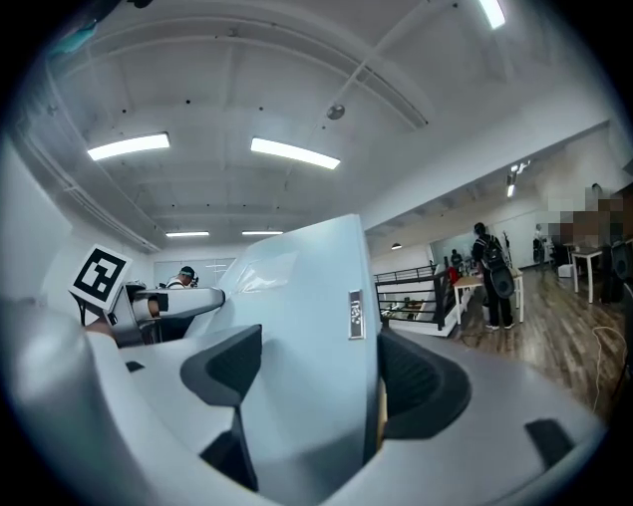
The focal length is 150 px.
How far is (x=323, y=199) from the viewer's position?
15.411 ft

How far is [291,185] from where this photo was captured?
12.629 ft

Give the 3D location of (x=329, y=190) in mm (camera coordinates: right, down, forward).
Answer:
(379, -1841, 4249)

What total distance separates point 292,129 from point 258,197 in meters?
2.383

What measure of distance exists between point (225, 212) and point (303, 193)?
253.1cm

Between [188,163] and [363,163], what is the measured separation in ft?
12.842

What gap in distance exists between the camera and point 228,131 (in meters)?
1.986

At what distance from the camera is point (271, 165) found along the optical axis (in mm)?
3032

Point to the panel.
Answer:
(305,336)

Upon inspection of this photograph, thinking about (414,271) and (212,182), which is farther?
(414,271)

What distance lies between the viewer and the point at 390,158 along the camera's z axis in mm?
2558

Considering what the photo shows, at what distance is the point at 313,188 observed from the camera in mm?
4081

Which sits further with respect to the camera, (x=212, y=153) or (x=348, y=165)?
(x=348, y=165)

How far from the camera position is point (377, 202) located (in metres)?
2.987

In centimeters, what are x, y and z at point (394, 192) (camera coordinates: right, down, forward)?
(149.9, -117.1, 260.9)

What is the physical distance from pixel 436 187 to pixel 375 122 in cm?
156.0

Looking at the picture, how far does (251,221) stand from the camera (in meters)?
5.262

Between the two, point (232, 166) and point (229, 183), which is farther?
point (229, 183)
